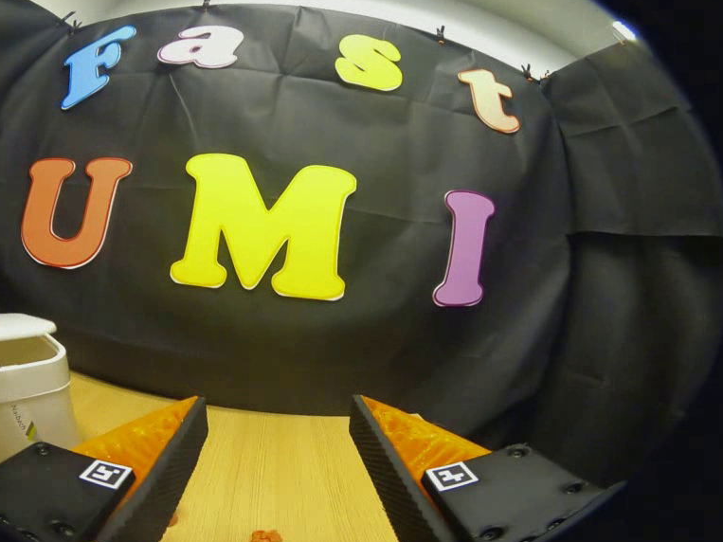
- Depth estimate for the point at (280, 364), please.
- From the lens, the point at (280, 364) is about 0.598 metres away.
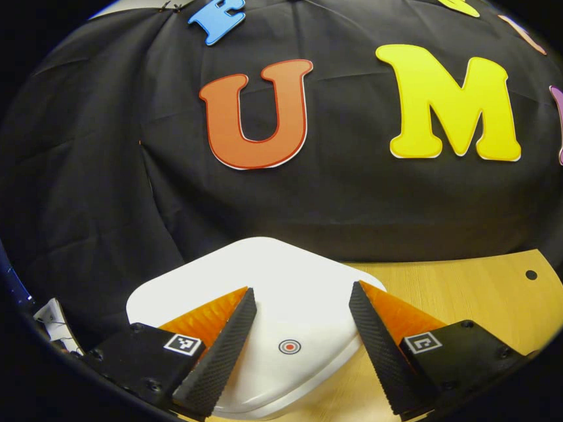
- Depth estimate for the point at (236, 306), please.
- From the lens, the point at (236, 306) is about 0.124 metres away.
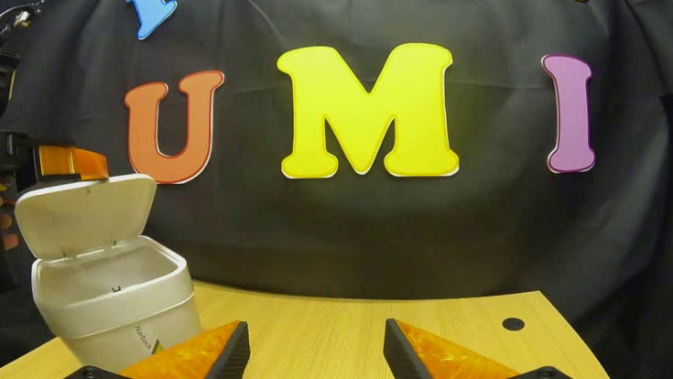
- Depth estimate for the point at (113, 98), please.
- From the lens, the point at (113, 98) is about 0.643 metres away.
